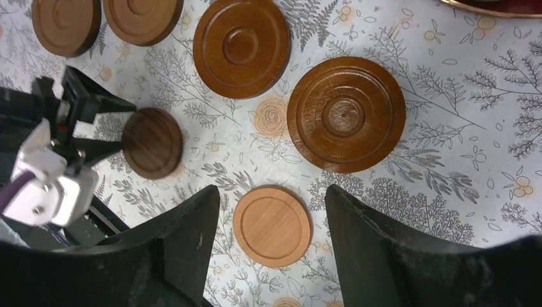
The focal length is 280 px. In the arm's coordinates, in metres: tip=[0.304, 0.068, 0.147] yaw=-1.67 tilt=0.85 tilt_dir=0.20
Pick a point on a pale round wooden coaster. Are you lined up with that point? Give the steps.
Pale round wooden coaster: at (271, 222)
Where the gripper would land, going straight down: (315, 165)
Gap right in the picture ≈ -0.048 m
Gap up in the picture ≈ -0.064 m
Picture right, in the arm's axes = (cos(yaw), sin(yaw)) = (cos(-1.67), sin(-1.67)) = (-0.099, -0.995)
Picture up, in the arm's axes = (-sin(yaw), cos(yaw)) = (0.995, -0.099)
Move = gap right × picture right + gap up × picture up = -0.048 × (-0.099, -0.995) + (-0.064) × (0.995, -0.099) = (-0.059, 0.054) m
Goal = tip + move = (0.304, 0.068) + (-0.059, 0.054) = (0.245, 0.122) m
Length of the move = √((-0.059)² + 0.054²) = 0.080 m
Lined up (within 0.02 m)? 0.080 ≥ 0.02, so no
